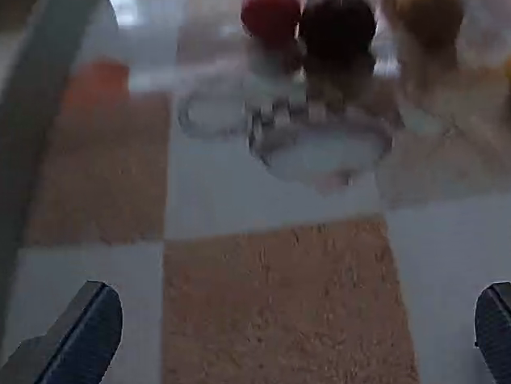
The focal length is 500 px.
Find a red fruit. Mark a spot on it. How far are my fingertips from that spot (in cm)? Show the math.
Where the fingertips would meet: at (295, 281), depth: about 13.1 cm
Red fruit: at (272, 12), depth: about 17.8 cm
Ahead = object depth - fingertip depth = 17.8 - 13.1 = 4.7 cm
Right of the fingertips: about -0.8 cm
Down from the fingertips: about -8.6 cm
Straight-line distance = sqrt(ahead^2 + right^2 + down^2) = sqrt(4.7^2 + (-0.8)^2 + (-8.6)^2) = 9.8 cm
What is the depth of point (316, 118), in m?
0.167
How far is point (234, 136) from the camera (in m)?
0.165
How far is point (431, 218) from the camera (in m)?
0.140
